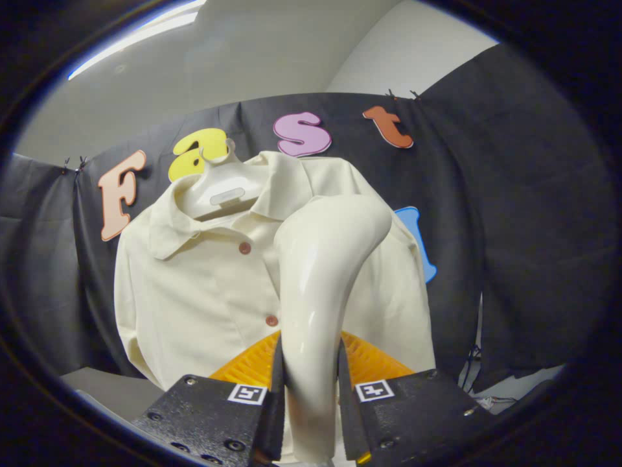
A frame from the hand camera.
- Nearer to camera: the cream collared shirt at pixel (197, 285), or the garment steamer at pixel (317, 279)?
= garment steamer
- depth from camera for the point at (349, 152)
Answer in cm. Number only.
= 64.9
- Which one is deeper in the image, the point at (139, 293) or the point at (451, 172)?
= point at (451, 172)
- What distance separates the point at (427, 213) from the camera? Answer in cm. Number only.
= 64.8
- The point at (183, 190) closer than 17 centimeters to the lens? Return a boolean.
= false
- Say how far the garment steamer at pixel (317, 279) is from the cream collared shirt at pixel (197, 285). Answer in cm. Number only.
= 15.9
